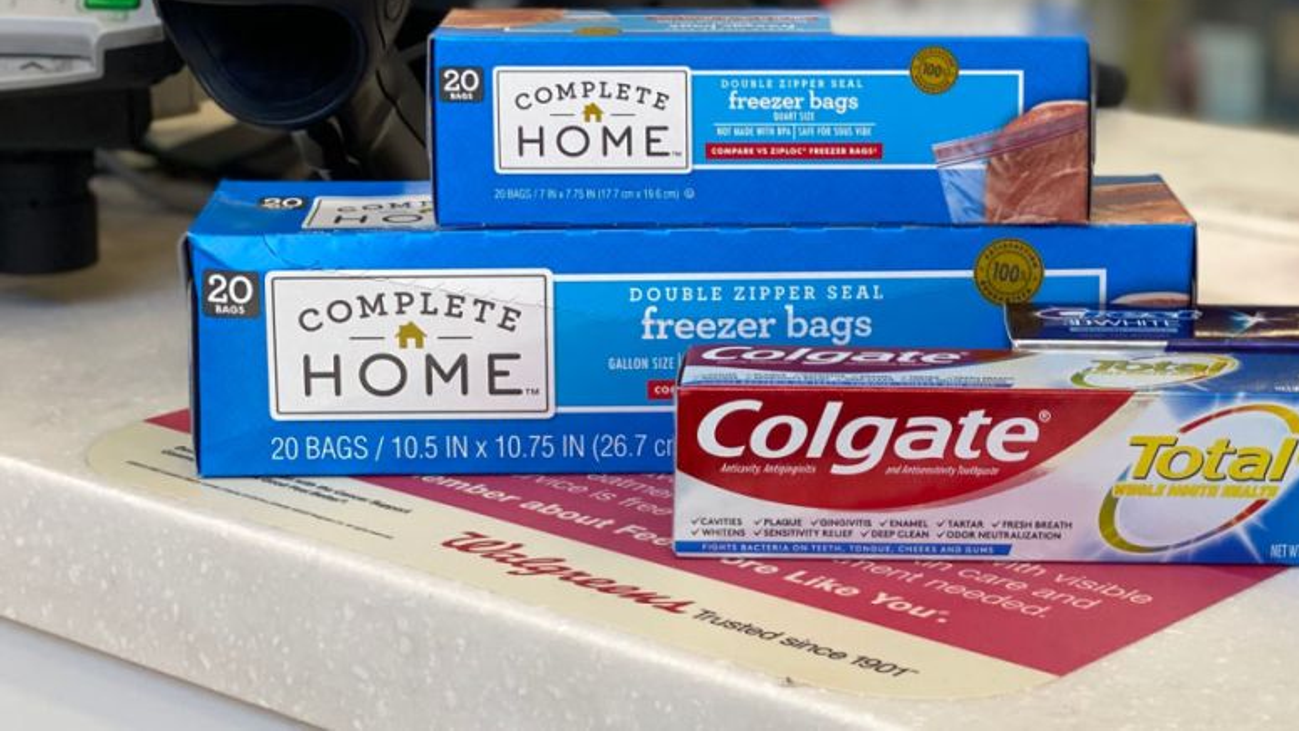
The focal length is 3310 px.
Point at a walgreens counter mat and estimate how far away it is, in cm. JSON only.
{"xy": [699, 601], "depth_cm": 85.5}
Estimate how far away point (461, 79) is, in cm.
92.8
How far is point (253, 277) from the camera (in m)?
0.925
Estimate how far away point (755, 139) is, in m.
0.931
